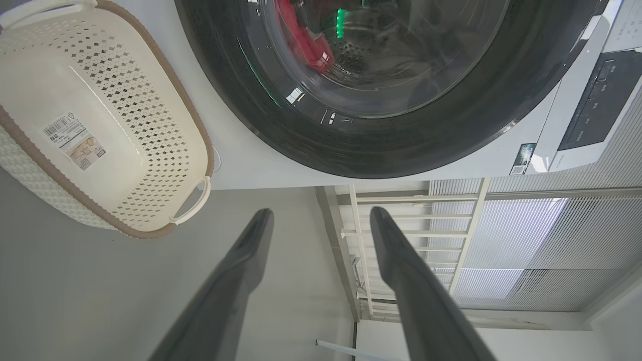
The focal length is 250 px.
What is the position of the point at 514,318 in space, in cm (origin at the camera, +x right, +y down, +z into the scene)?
(216.3, 140.4, 266.3)

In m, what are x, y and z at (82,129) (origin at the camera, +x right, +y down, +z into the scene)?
(-0.391, -0.107, 0.378)

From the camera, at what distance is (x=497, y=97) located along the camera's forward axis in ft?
1.034

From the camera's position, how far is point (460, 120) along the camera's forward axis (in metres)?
0.345

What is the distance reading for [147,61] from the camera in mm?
369

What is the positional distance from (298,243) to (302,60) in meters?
1.066

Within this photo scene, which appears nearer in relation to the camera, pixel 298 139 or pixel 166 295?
pixel 298 139

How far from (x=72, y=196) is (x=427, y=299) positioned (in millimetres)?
365

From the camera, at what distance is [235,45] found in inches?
13.04

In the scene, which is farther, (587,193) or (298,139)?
(587,193)

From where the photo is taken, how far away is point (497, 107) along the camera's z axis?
0.320m

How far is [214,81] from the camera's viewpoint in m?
0.350

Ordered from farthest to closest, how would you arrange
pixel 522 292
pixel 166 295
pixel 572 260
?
pixel 522 292, pixel 572 260, pixel 166 295

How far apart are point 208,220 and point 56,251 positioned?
0.334 meters

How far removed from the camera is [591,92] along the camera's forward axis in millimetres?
327

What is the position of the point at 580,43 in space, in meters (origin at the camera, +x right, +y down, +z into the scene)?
(0.283, -0.167, 0.247)

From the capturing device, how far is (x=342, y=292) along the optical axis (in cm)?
234.9

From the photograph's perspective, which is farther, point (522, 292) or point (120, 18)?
point (522, 292)

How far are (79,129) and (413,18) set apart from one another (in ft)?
1.788

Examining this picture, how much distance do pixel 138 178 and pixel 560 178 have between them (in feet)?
6.636

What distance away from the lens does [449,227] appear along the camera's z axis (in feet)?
6.228

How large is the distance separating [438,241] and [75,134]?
2196 mm

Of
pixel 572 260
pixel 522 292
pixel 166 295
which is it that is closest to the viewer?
pixel 166 295
